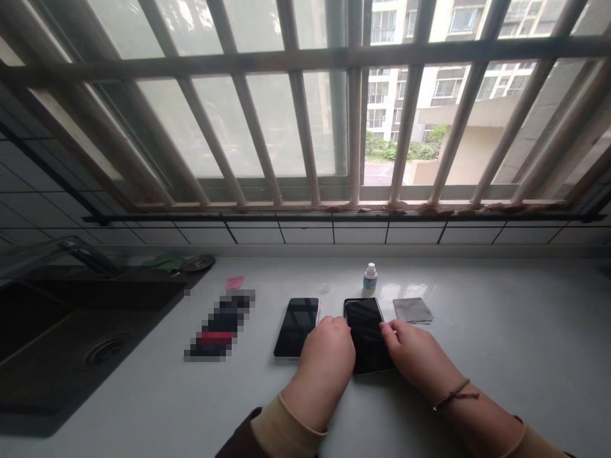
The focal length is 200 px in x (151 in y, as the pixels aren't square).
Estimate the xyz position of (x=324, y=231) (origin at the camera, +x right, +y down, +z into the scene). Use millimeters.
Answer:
(56, 10, 590)

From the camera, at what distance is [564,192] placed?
392 millimetres

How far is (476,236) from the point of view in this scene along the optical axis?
1.646 ft

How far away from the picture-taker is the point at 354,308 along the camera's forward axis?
43.9cm

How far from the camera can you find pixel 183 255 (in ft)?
2.349

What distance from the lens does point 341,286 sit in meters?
0.511

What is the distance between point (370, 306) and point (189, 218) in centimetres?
57.8

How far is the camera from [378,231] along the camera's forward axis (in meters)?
0.553

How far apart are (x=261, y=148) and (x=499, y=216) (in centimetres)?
61.7

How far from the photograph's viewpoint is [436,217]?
1.577 ft

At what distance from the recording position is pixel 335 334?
31.5 centimetres

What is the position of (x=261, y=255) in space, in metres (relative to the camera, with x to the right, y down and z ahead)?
(-0.128, 0.108, 0.654)

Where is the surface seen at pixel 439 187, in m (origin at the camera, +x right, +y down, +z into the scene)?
(0.320, -0.134, 0.443)

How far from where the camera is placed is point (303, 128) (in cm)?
41.2

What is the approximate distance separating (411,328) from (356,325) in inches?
4.95

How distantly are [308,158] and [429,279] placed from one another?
489 mm

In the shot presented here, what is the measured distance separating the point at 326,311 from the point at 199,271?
41.1 cm
